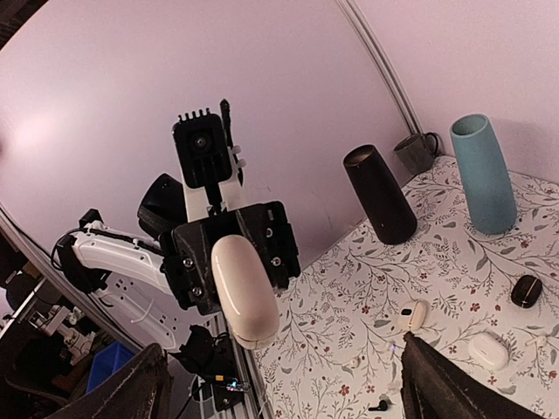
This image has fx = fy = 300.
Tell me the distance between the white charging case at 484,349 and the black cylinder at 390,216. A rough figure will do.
Approximately 0.32 m.

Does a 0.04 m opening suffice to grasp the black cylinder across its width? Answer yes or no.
No.

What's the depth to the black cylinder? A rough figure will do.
Approximately 0.57 m.

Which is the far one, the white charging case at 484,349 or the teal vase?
The teal vase.

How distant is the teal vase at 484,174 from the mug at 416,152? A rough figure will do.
Approximately 0.35 m.

